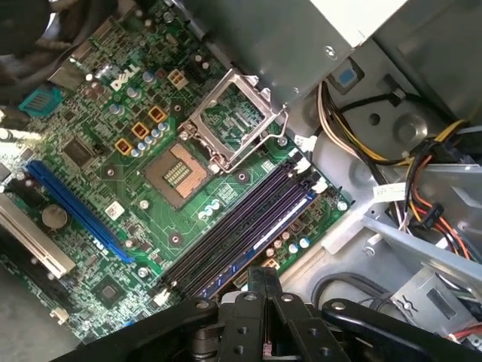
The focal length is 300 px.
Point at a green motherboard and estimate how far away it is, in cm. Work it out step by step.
Pixel: (147, 182)
Endpoints: (34, 293), (218, 62)
Size in the image = √((218 − 34)² + (293 − 62)²) = 295 px
Real size ≈ 24.4 cm
Depth = focal length × real size / size in the image = 300 × 24.4 / 295 = 24.8 cm
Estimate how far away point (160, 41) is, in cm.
23.3
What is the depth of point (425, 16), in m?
0.193
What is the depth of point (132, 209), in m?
0.243
